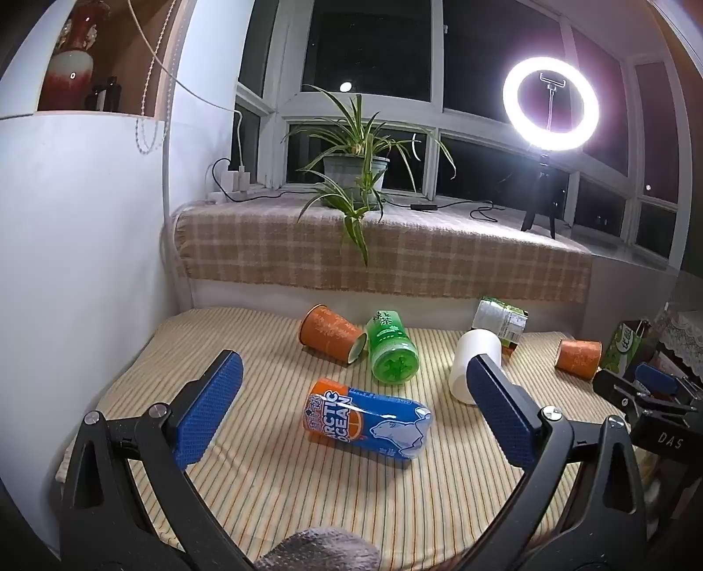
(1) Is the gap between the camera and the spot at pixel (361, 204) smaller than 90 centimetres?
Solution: Yes
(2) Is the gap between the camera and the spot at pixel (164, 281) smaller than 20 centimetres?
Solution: No
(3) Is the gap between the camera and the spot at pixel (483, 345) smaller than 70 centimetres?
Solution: Yes
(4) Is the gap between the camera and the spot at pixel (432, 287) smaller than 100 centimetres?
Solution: Yes
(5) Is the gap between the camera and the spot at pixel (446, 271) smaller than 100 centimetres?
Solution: Yes
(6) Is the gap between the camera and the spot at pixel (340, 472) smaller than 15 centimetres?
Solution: No
